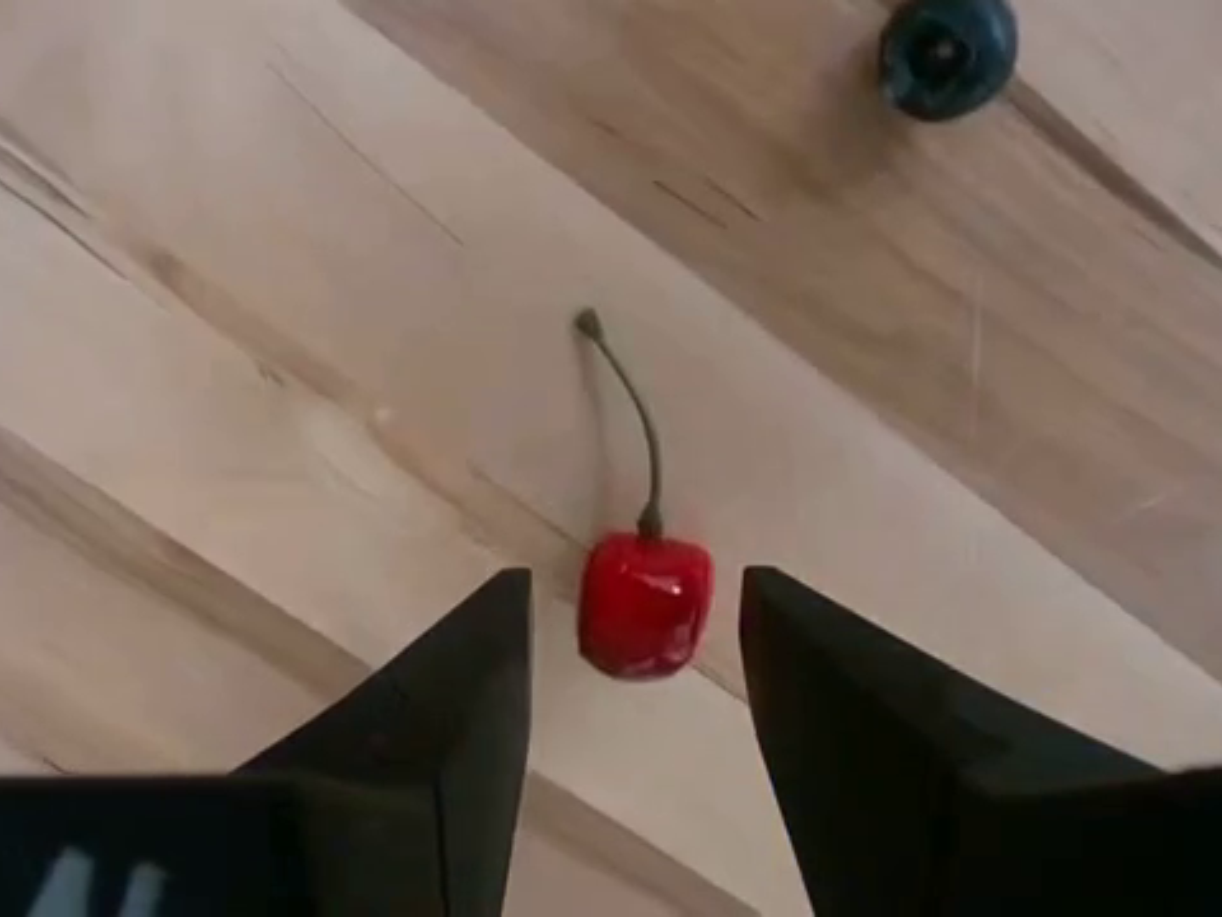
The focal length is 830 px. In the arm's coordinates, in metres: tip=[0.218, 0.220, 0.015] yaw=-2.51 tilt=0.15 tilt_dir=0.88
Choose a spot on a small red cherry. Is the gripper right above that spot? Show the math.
Small red cherry: pixel (645, 582)
Spot straight below the gripper: (655, 553)
Gap right in the picture ≈ -0.002 m
Gap up in the picture ≈ -0.004 m
Picture right, in the arm's axes = (cos(yaw), sin(yaw)) = (cos(-2.51), sin(-2.51)) = (-0.807, -0.590)
Picture up, in the arm's axes = (-sin(yaw), cos(yaw)) = (0.590, -0.807)
Move = gap right * picture right + gap up * picture up = -0.002 * (-0.807, -0.590) + (-0.004) * (0.590, -0.807) = (-0.001, 0.004) m
Target = tip + move = (0.218, 0.220) + (-0.001, 0.004) = (0.217, 0.224) m
Distance to move = sqrt((-0.001)^2 + 0.004^2) = 0.004 m
Lined up (within 0.02 m)? 0.004 < 0.02, so yes
